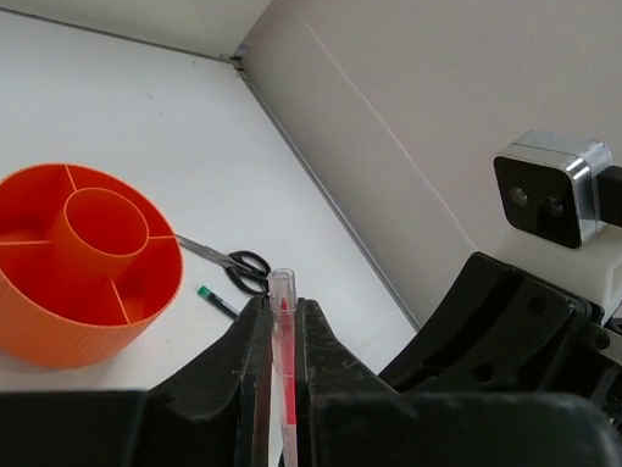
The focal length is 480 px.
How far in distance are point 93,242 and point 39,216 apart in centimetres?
6.6

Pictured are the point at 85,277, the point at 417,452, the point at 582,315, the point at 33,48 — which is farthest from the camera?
the point at 33,48

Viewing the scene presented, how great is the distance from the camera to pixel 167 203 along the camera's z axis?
1.882 feet

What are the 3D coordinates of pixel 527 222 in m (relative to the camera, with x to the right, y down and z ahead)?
(0.095, -0.005, 0.210)

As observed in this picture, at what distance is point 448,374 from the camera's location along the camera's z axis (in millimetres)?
180

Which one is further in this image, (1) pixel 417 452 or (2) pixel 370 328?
(2) pixel 370 328

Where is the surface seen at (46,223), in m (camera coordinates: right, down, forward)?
(-0.221, -0.008, 0.395)

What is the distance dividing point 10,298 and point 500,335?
28.7 centimetres

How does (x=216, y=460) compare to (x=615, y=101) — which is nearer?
(x=216, y=460)

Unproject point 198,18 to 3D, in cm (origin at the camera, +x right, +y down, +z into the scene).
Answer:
(-19.0, -36.0, 81.2)

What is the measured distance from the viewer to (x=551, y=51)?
70.0cm

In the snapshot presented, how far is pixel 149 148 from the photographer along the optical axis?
0.611m

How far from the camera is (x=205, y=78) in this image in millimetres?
826

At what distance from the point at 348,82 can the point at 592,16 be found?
38.3 cm

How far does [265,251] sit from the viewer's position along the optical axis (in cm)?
64.5

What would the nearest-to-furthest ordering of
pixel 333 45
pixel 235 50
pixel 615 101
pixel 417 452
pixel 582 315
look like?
pixel 417 452
pixel 582 315
pixel 615 101
pixel 333 45
pixel 235 50

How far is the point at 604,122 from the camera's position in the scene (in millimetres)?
678

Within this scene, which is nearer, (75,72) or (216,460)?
(216,460)

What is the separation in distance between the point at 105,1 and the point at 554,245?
704 millimetres

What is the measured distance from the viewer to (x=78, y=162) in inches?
20.37

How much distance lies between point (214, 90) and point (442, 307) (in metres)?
0.709

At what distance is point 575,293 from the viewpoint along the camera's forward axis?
0.190 m

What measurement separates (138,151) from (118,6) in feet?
0.856
